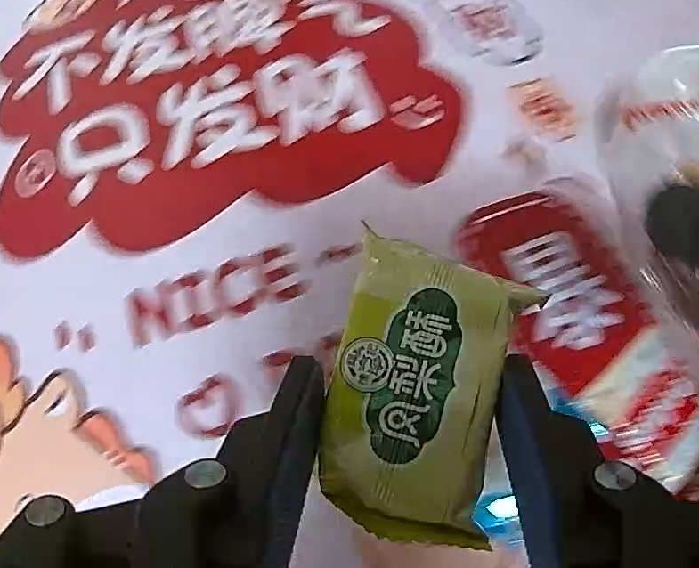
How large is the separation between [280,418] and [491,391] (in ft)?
0.143

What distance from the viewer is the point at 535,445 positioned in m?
0.090

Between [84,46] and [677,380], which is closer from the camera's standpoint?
[677,380]

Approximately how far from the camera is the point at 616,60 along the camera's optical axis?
38.3 centimetres

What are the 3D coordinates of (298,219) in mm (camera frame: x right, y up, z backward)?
(-28, 35, -299)

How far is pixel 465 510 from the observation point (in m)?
0.108

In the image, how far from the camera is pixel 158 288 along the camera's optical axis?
277 mm

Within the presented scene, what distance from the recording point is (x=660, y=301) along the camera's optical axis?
286 mm

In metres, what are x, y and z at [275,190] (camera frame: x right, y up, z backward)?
(-0.042, 0.053, -0.307)

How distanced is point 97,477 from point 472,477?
0.652 feet

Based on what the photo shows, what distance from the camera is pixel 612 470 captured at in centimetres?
7.9

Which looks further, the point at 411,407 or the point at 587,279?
the point at 587,279

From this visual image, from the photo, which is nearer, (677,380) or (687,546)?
(687,546)

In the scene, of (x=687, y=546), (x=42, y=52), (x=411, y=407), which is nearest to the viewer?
(x=687, y=546)

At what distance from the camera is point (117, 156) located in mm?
313

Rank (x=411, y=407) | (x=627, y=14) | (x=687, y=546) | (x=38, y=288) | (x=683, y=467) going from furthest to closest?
1. (x=627, y=14)
2. (x=38, y=288)
3. (x=683, y=467)
4. (x=411, y=407)
5. (x=687, y=546)

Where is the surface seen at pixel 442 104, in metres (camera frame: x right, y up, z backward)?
(0.061, 0.118, -0.344)

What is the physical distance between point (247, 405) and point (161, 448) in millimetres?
47

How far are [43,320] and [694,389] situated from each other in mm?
350

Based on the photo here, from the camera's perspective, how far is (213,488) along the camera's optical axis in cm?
7.9

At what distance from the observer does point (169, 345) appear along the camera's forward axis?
0.264 m

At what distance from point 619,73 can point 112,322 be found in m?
0.401

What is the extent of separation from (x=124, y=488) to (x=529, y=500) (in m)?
0.206
